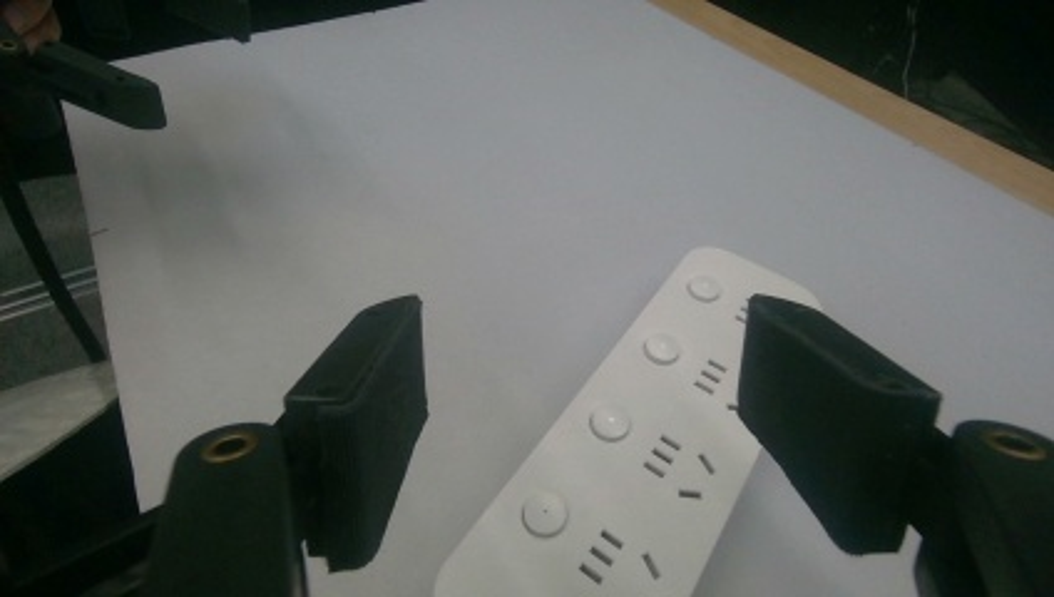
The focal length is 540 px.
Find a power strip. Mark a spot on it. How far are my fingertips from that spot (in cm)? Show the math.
Where the fingertips would meet: pixel (568, 329), depth ≈ 11.2 cm
Power strip: pixel (632, 448), depth ≈ 19.5 cm
Ahead = object depth - fingertip depth = 19.5 - 11.2 = 8.3 cm
Right of the fingertips ≈ 3.0 cm
Down from the fingertips ≈ 4.8 cm
Straight-line distance = √(ahead² + right² + down²) = √(8.3² + 3.0² + 4.8²) = 10.0 cm
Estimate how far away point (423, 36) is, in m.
0.484
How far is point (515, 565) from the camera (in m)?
0.168
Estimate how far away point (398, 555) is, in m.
0.199
